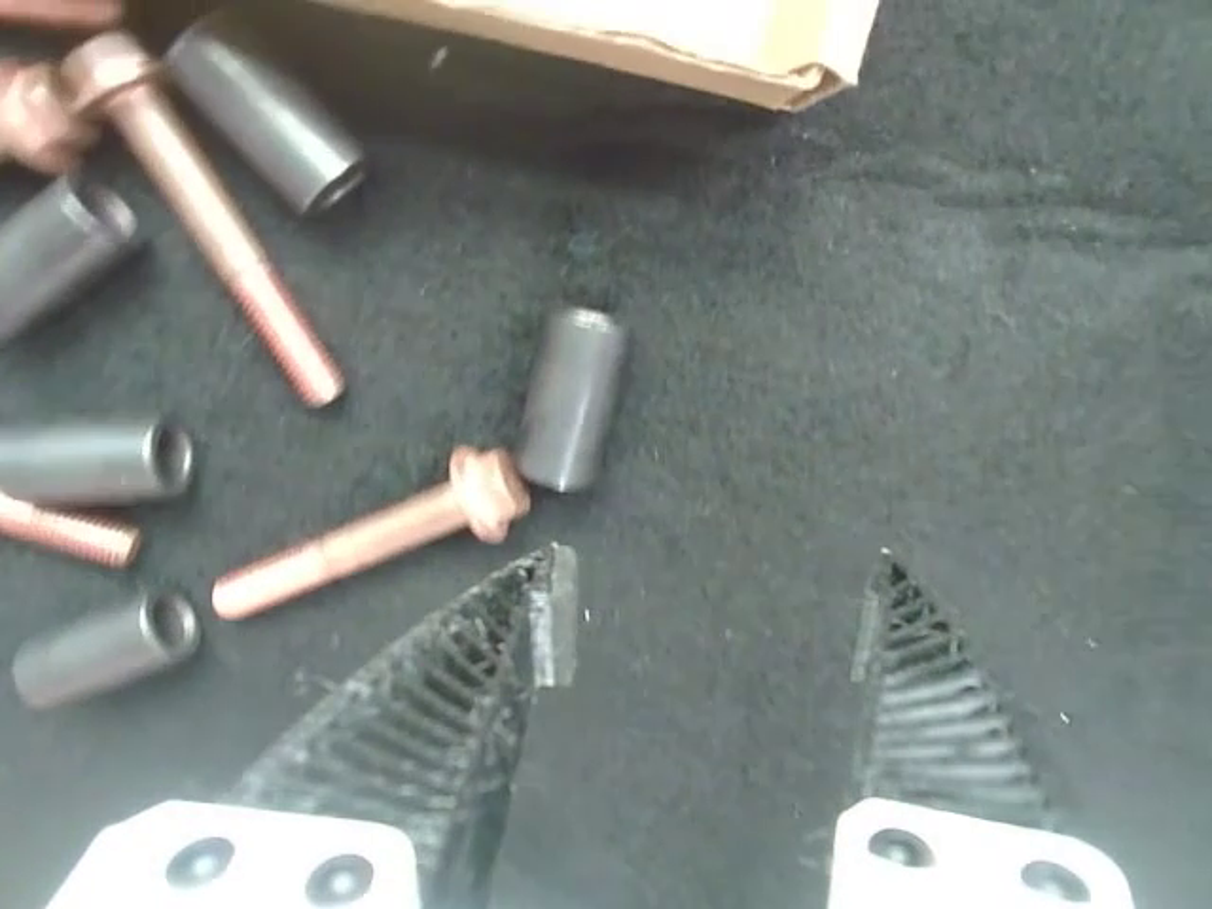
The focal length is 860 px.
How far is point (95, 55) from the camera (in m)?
0.15
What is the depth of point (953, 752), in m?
0.09
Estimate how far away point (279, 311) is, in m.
0.17
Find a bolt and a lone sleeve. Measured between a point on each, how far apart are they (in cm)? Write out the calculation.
Bolt: pixel (362, 540), depth ~ 18.5 cm
Lone sleeve: pixel (570, 398), depth ~ 17.6 cm
Offset in the image plane ~ 5.4 cm
Depth offset = 18.5 - 17.6 = 0.9 cm
Distance = sqrt(offset in the image plane**2 + depth offset**2) = sqrt(5.4**2 + 0.9**2) = 5.5 cm
